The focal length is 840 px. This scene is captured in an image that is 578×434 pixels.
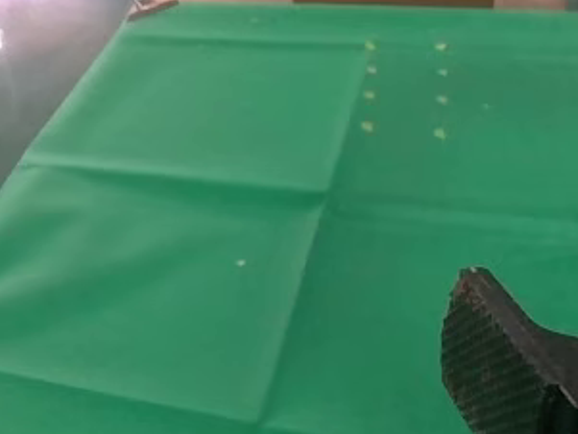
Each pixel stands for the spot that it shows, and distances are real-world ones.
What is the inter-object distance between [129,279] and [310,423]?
19.9cm

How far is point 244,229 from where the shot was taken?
74.1 centimetres

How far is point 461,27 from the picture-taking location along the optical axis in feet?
3.25

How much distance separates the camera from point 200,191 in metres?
0.78

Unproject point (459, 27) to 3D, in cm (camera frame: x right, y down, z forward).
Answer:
(18.2, -20.9, 99.1)

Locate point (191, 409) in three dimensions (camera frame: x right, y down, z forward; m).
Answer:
(-0.071, 0.139, 0.597)

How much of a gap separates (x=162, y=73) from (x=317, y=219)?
11.13 inches

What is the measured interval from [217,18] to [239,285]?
436 mm

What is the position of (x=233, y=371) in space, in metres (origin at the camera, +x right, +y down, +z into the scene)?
(-0.043, 0.116, 0.624)

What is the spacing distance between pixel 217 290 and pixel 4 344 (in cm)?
17.8

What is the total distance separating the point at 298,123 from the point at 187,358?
31.3 cm

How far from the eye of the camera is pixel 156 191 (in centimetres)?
77.4

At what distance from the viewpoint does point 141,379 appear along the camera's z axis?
61.5 cm

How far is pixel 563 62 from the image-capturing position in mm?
931

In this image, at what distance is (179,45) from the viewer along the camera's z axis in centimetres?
96.2

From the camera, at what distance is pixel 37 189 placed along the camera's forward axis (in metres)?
0.77

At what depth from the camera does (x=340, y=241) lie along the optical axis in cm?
73.3

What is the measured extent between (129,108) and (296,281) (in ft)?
0.97
